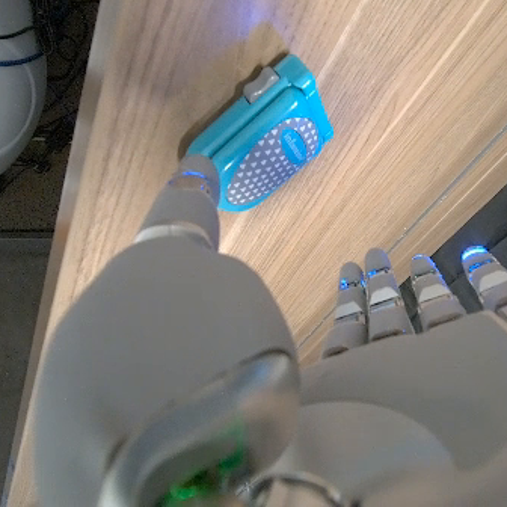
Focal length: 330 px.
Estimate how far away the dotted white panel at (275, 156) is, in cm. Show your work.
Physical size ~ 6.0 cm
Edges: (227, 200), (313, 123)
Size in the image = sqrt((313 - 227)**2 + (200 - 123)**2) = 115 px
Depth = focal length * physical size / size in the image = 330 * 6.0 / 115 = 17.2 cm
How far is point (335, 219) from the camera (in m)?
0.35
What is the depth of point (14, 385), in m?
0.91
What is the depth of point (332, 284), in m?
0.52
